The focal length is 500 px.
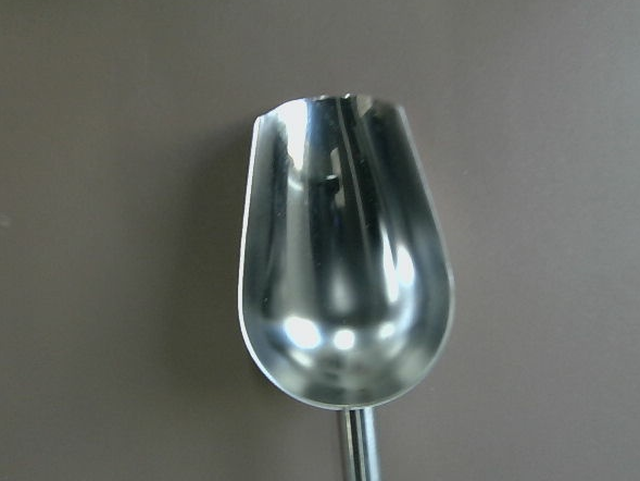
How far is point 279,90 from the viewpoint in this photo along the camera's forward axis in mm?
244

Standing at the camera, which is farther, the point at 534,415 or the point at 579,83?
the point at 534,415

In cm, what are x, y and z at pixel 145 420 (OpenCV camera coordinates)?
(-9.3, 9.5, 26.4)

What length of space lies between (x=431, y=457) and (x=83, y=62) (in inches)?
10.55

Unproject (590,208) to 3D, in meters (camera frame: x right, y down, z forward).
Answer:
(0.135, -0.016, 0.253)

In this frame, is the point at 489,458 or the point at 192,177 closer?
the point at 192,177

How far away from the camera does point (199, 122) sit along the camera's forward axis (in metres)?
0.246

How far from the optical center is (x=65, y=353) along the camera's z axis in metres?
0.259

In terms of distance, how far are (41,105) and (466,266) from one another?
0.738 ft

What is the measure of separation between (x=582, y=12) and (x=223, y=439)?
27.9 cm

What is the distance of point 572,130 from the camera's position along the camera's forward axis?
0.248 metres

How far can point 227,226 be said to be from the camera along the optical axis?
0.252 meters

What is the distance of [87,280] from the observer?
0.255m

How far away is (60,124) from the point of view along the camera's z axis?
245 mm

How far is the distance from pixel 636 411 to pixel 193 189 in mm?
258

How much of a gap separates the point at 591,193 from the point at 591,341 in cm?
7.6

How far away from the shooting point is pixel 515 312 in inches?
10.20

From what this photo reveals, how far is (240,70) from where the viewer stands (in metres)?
0.243

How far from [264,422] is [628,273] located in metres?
0.203

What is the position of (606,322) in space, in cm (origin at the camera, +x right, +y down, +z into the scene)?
(14.8, 4.2, 26.0)
